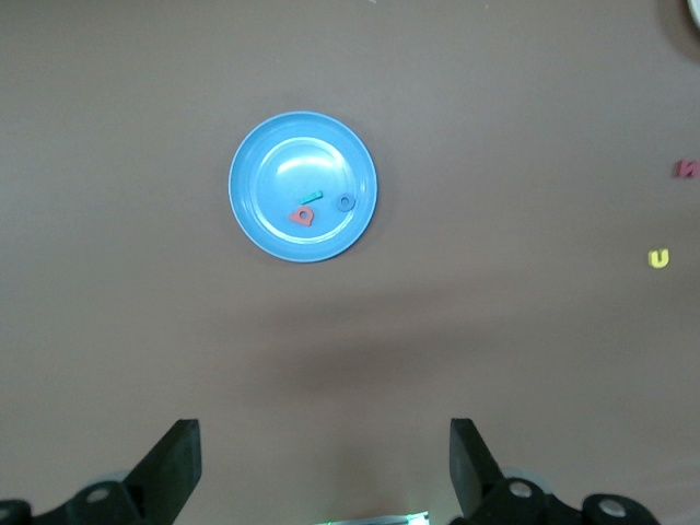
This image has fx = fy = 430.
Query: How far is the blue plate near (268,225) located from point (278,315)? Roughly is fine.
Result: 13 centimeters
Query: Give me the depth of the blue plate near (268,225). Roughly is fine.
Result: 59 centimeters
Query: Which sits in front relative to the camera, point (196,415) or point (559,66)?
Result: point (559,66)
